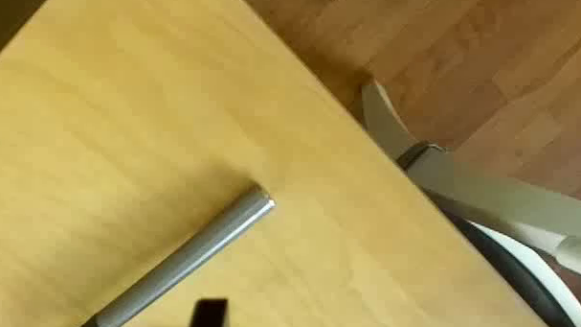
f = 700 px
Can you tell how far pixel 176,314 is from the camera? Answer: ~21.2 inches
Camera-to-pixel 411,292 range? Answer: ~21.5 inches
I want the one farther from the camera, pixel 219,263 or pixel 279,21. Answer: pixel 279,21
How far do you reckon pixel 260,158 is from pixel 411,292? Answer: ~6.4 inches
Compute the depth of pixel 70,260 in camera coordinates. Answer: ~20.4 inches
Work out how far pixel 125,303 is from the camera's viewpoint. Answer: ~20.3 inches
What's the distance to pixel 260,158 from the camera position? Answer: ~19.9 inches
